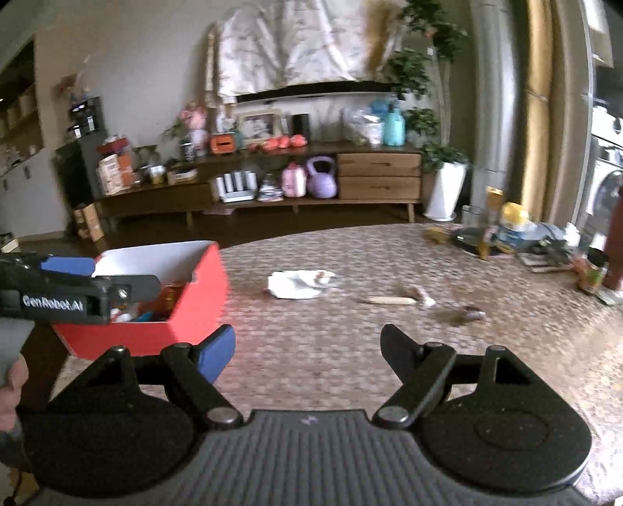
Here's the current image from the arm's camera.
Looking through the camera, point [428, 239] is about 0.7 m away.
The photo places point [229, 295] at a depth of 0.5 m.
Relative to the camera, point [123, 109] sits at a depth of 1.9 m.
